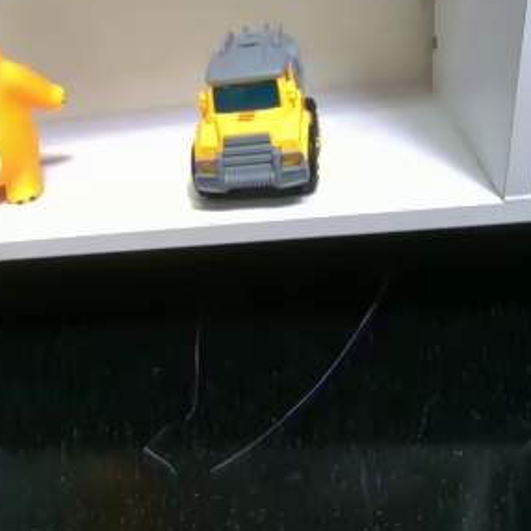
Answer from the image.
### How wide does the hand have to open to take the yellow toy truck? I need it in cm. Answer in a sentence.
In reality, the yellow toy truck is 5.8 centimetres wide.

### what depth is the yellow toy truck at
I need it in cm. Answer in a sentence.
Seen from the camera, the yellow toy truck lies at a depth of 28.3 centimetres.

